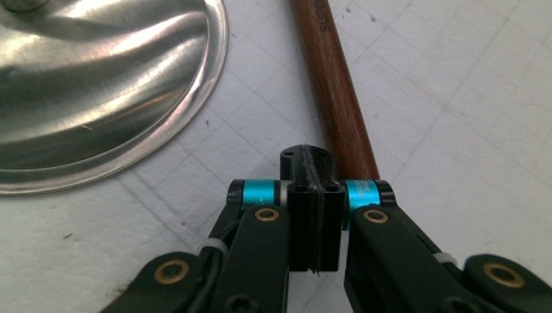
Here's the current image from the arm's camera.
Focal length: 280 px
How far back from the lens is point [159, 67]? approximately 11.8 cm
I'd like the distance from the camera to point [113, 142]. approximately 10.8 cm
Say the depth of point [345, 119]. approximately 10.3 cm
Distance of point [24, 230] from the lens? approximately 9.8 cm
